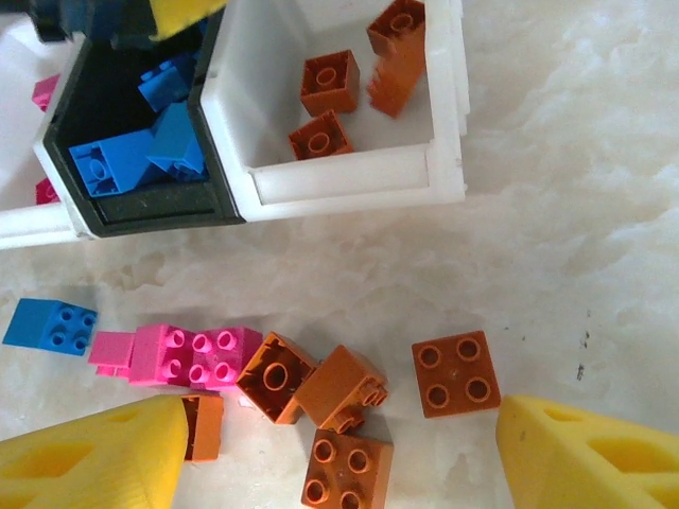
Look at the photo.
The vector from the point at (101, 21) to the black tray located at (160, 212) has a length of 143 mm.
Between the black tray located at (160, 212) and the point at (505, 227), the more distant from the lens is the black tray located at (160, 212).
Seen from the camera, the point at (183, 291) lies at a depth of 271 mm.
